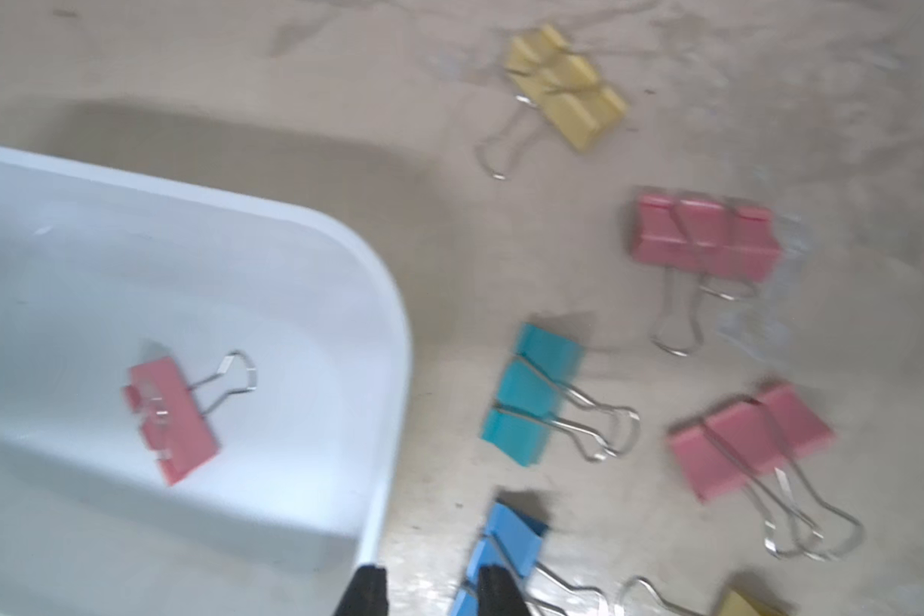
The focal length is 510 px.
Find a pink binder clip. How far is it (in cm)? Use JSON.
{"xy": [175, 429], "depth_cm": 24.6}
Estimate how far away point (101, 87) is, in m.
0.27
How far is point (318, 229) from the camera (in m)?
0.17
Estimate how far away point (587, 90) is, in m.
0.21
